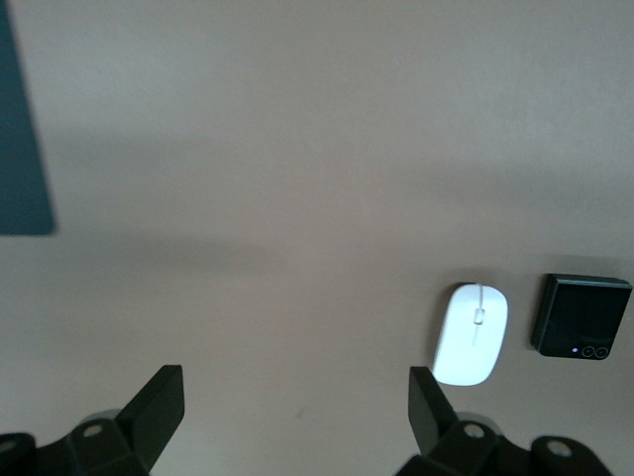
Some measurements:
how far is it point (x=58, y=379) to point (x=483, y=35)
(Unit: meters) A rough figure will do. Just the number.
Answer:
0.54
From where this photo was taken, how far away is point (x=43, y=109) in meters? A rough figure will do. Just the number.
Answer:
0.34
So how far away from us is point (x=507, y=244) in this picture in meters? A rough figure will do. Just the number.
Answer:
0.36
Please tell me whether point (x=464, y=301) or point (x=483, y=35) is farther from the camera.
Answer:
point (x=464, y=301)
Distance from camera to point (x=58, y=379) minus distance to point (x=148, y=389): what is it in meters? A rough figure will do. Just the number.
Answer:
0.29
